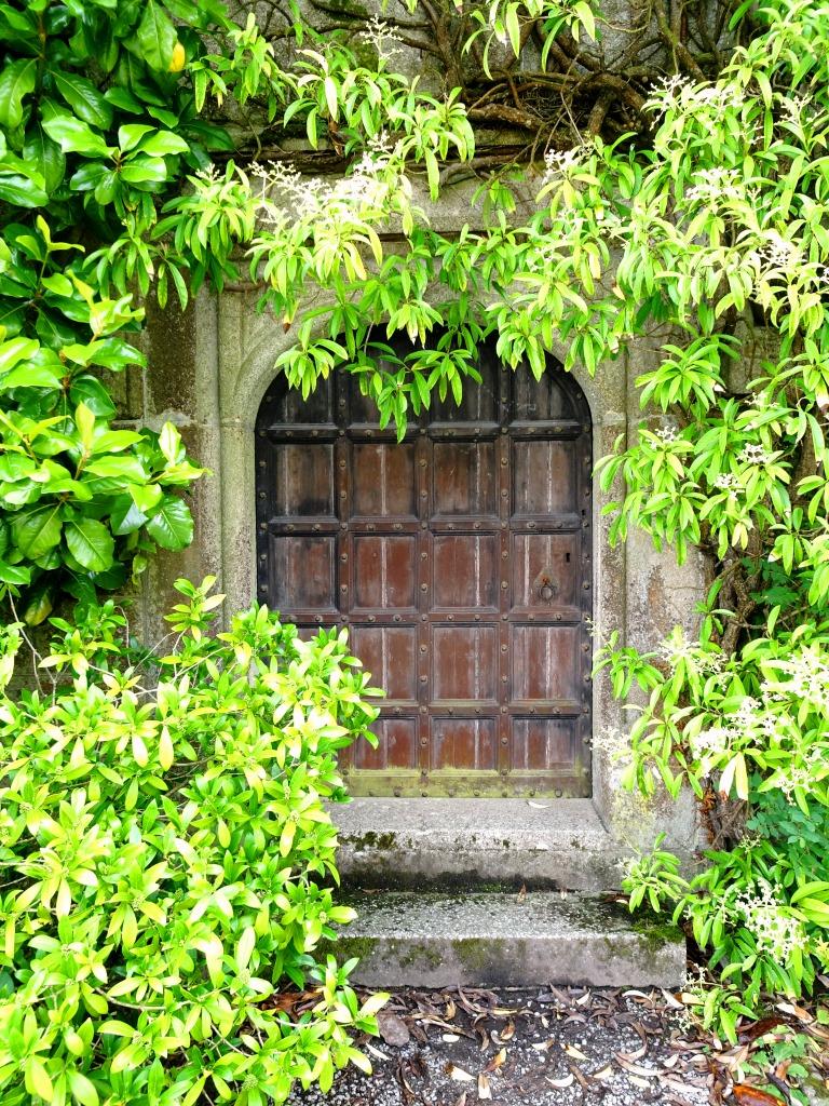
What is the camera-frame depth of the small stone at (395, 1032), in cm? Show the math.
Edges: (391, 1012), (391, 1046)
Physical span across the view ≈ 10.1 cm
Span in pixels = 1046 - 1012 = 34 px
Focal length ≈ 770 px
Depth = focal length * physical span / span in pixels = 770 * 10.1 / 34 = 228.7 cm
